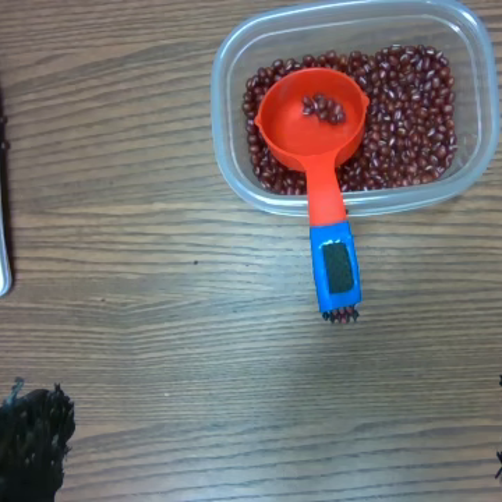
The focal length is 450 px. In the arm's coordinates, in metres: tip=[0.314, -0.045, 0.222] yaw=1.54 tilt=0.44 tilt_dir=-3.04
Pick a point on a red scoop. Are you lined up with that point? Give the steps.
Red scoop: at (313, 115)
Spot straight below the gripper: (315, 300)
Gap right in the picture ≈ -0.003 m
Gap up in the picture ≈ 0.124 m
Picture right, in the arm's axes = (cos(yaw), sin(yaw)) = (cos(1.54), sin(1.54)) = (0.031, 1.000)
Picture up, in the arm's axes = (-sin(yaw), cos(yaw)) = (-1.000, 0.031)
Move = gap right × picture right + gap up × picture up = -0.003 × (0.031, 1.000) + 0.124 × (-1.000, 0.031) = (-0.124, 0.001) m
Target = tip + move = (0.314, -0.045) + (-0.124, 0.001) = (0.190, -0.044) m
Length of the move = √((-0.124)² + 0.001²) = 0.124 m
Lined up (within 0.02 m)? 0.124 ≥ 0.02, so no
